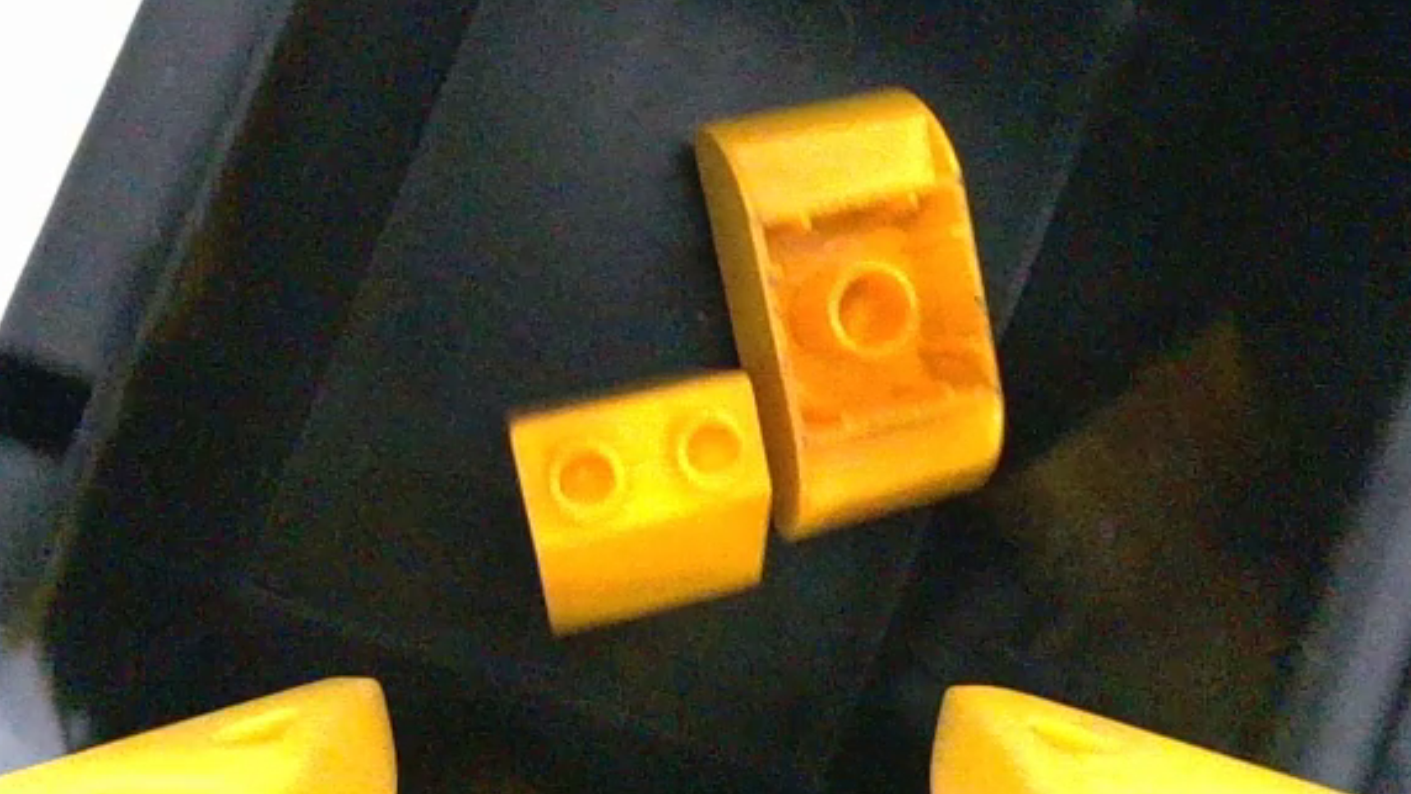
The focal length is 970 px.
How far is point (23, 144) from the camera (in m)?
0.136
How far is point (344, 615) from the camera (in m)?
0.146
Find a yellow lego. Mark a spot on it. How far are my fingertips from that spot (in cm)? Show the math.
Where the fingertips would meet: pixel (665, 735), depth ~ 9.5 cm
Yellow lego: pixel (837, 198), depth ~ 13.2 cm
Forward = object depth - fingertip depth = 13.2 - 9.5 = 3.7 cm
Right of the fingertips ~ 2.4 cm
Down from the fingertips ~ -6.2 cm
Total distance = sqrt(forward**2 + right**2 + down**2) = sqrt(3.7**2 + 2.4**2 + (-6.2)**2) = 7.6 cm
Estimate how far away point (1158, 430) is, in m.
0.121
